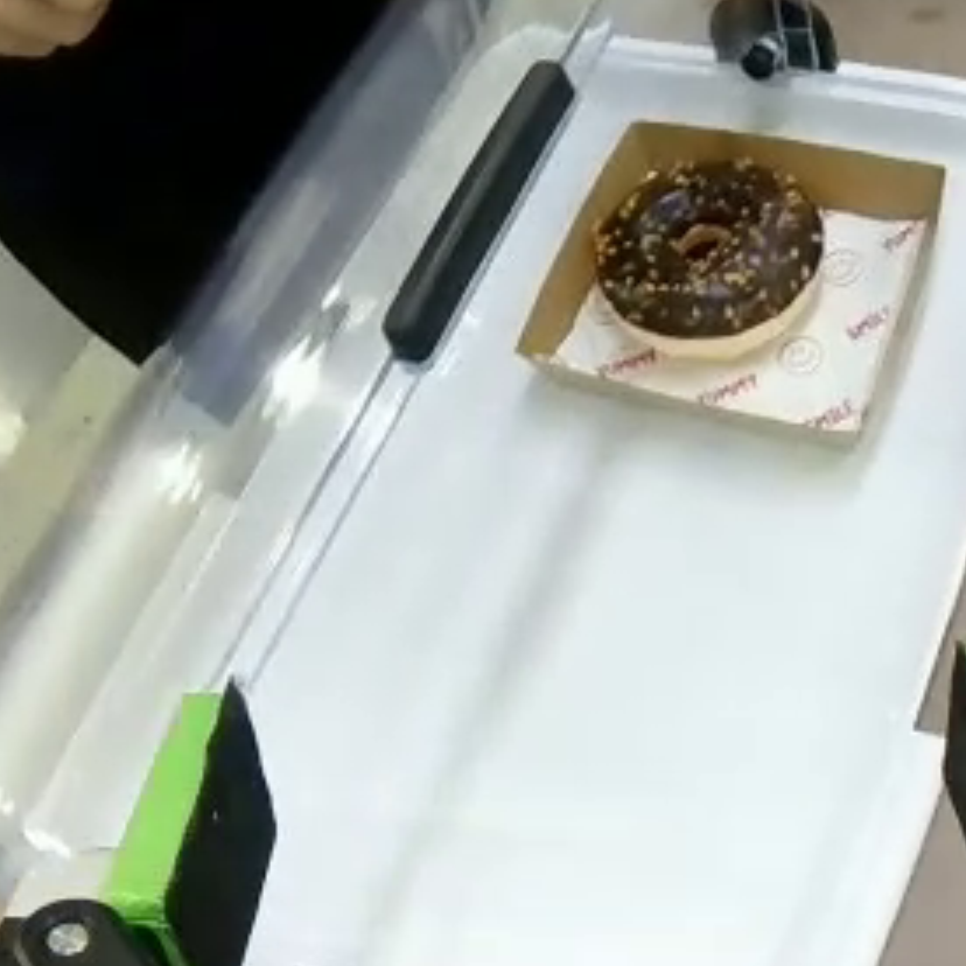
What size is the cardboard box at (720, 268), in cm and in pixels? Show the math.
Actual span ≈ 14.6 cm
Edge pixels: (568, 235), (914, 311)
Apparent span = √((914 - 568)² + (311 - 235)²) = 354 px
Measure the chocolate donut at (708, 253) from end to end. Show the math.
Actual span ≈ 8.9 cm
Edge pixels: (596, 257), (820, 257)
Apparent span = 820 - 596 = 224 px
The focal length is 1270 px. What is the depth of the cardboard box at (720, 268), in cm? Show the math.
Depth = focal length × actual span / apparent span = 1270 × 14.6 / 354 = 52.4 cm
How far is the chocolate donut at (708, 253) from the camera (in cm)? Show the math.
Depth = focal length × actual span / apparent span = 1270 × 8.9 / 224 = 50.5 cm
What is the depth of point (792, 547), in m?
0.448
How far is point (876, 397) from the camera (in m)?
0.466
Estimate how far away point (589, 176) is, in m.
0.562
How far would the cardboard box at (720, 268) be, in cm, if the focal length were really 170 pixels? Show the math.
Depth = focal length × actual span / apparent span = 170 × 14.6 / 354 = 7.0 cm
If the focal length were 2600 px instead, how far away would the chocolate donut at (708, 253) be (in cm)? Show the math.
Depth = focal length × actual span / apparent span = 2600 × 8.9 / 224 = 103.3 cm
